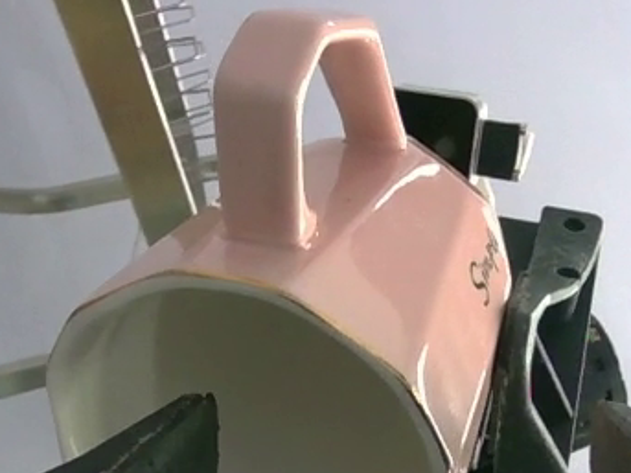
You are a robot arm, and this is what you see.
3D distance between the spot at (344, 81) and the spot at (70, 407) ... 3.3 inches
extra depth of the spot at (133, 113) over the spot at (490, 131) ... 3.8 inches
camera depth of the spot at (258, 411) ... 5.7 inches
range to the spot at (70, 407) ... 6.2 inches
